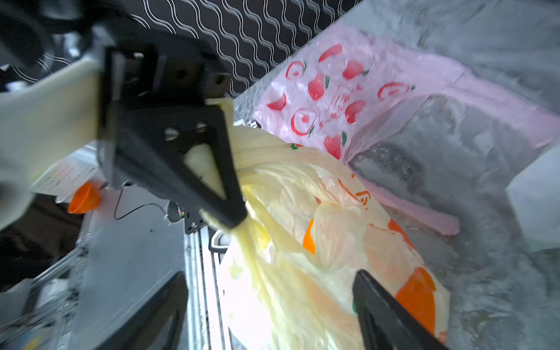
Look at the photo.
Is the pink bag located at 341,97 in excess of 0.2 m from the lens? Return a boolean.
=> True
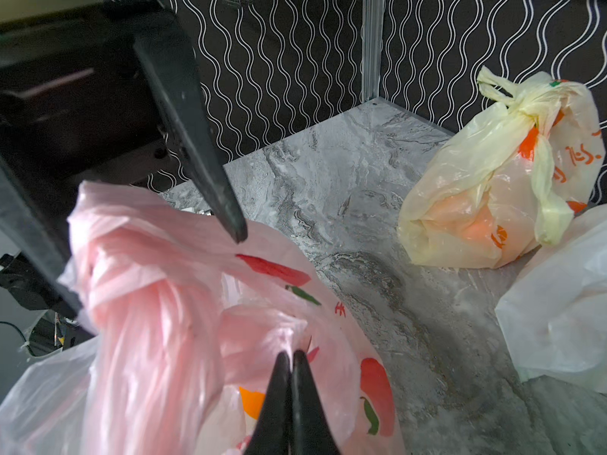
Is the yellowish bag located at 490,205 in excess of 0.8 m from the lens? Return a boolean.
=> False
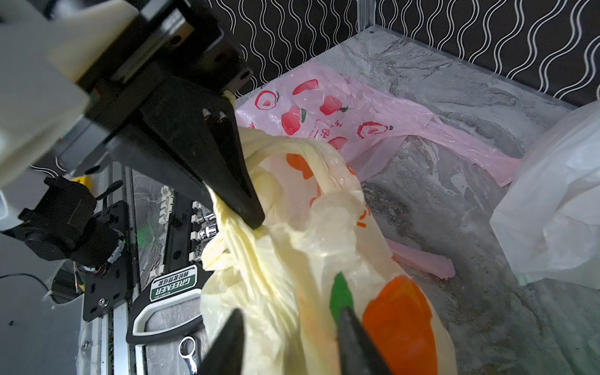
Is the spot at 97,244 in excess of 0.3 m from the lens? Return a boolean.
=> True
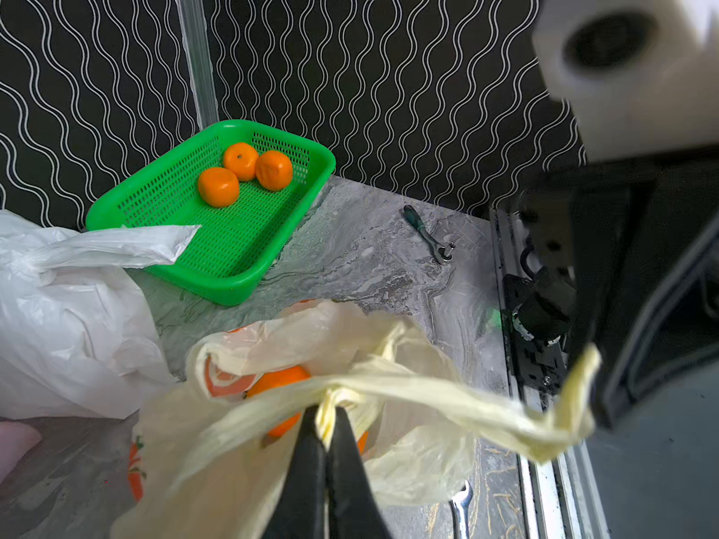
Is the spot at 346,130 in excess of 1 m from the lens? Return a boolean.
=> False
